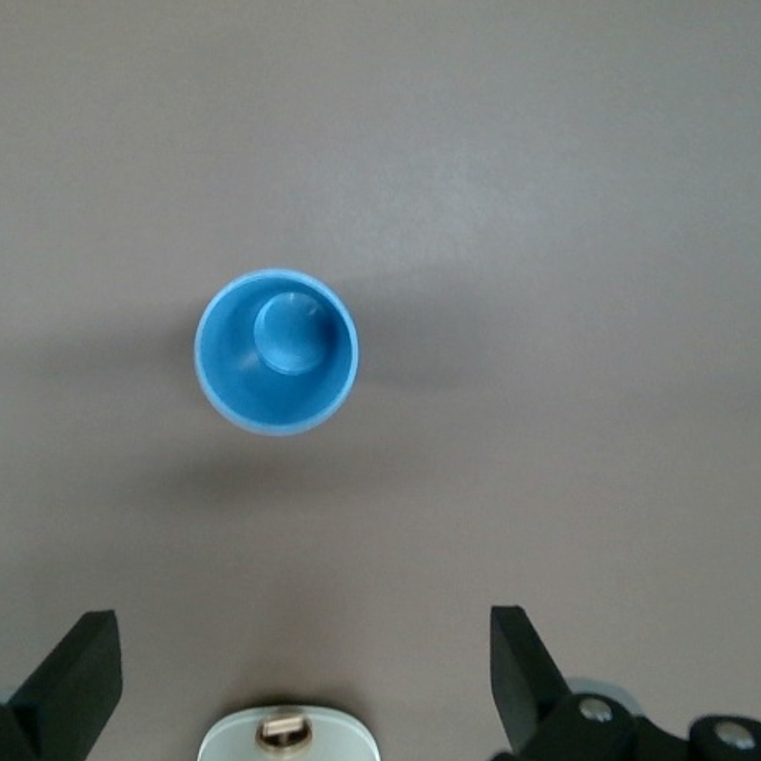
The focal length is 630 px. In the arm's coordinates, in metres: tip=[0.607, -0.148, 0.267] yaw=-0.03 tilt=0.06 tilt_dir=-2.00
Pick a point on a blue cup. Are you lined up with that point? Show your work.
Blue cup: at (275, 342)
Where the gripper would land: (335, 410)
Offset right in the image ≈ -0.039 m
Offset up in the image ≈ 0.048 m
Image right, in the arm's axes = (cos(yaw), sin(yaw)) = (cos(-0.03), sin(-0.03)) = (1.000, -0.030)
Image up, in the arm's axes = (-sin(yaw), cos(yaw)) = (0.030, 1.000)
Move = offset right × image right + offset up × image up = -0.039 × (1.000, -0.030) + 0.048 × (0.030, 1.000) = (-0.038, 0.049) m
Goal = tip + move = (0.607, -0.148) + (-0.038, 0.049) = (0.569, -0.099) m
Distance to move = √((-0.038)² + 0.049²) = 0.062 m
Lined up (within 0.02 m)? 0.062 ≥ 0.02, so no
